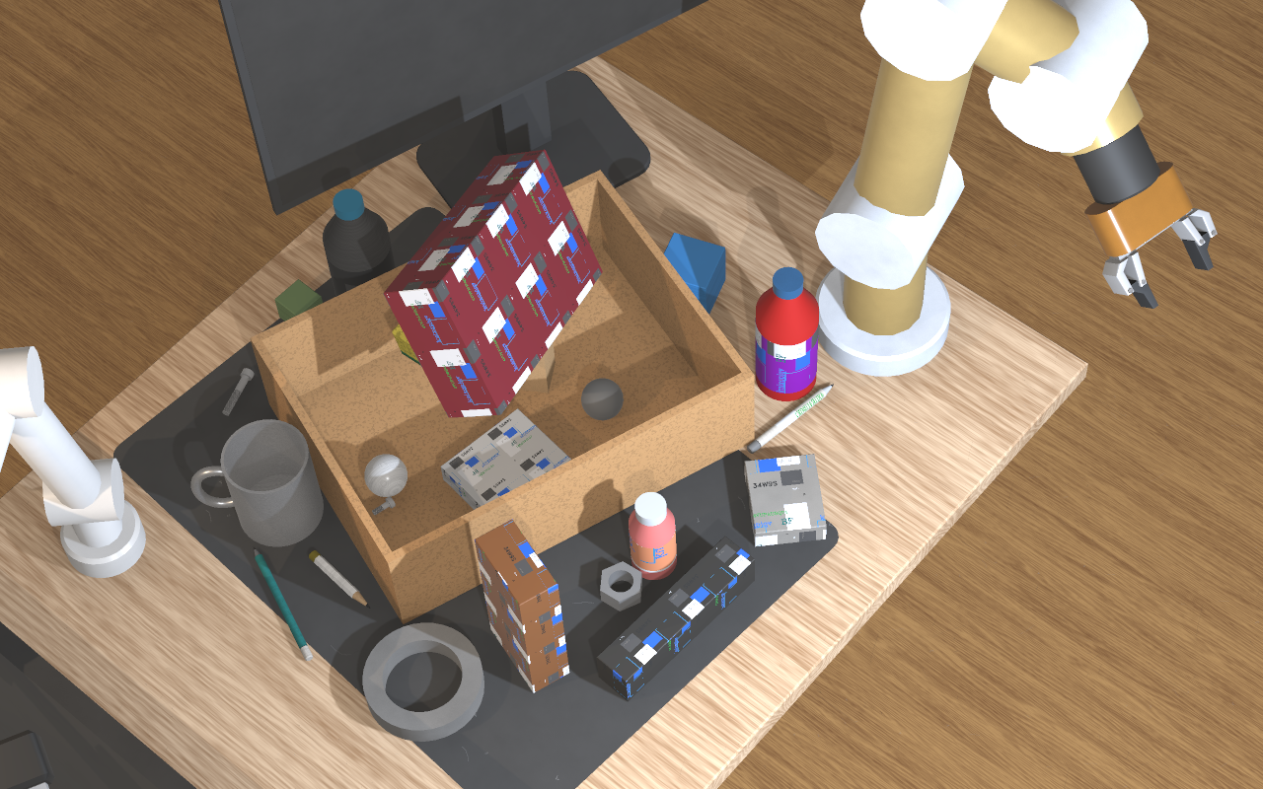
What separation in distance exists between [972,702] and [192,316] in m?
1.30

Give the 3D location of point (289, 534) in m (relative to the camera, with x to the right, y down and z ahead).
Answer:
(-0.337, 0.137, 2.421)

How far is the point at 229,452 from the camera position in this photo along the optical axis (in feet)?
7.85

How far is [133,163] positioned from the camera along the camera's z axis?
152.22 inches

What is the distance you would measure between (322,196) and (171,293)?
0.923ft

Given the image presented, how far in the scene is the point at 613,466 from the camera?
236.9cm

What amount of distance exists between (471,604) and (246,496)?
0.790 ft

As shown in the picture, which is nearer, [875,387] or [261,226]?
[875,387]

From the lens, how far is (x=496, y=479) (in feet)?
7.99

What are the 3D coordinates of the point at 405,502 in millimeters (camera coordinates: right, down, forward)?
(-226, 108, 2456)

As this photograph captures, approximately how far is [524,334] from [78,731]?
59.1 centimetres

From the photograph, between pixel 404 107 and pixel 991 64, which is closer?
pixel 991 64

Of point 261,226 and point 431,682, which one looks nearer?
point 431,682

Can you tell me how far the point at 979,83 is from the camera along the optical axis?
3887mm

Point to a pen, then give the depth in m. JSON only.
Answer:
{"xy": [282, 606], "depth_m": 2.390}

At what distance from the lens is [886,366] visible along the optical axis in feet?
8.20

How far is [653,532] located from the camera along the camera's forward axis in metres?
2.33

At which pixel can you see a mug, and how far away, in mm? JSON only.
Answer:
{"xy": [267, 482], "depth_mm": 2474}

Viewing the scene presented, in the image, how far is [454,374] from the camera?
7.652 feet
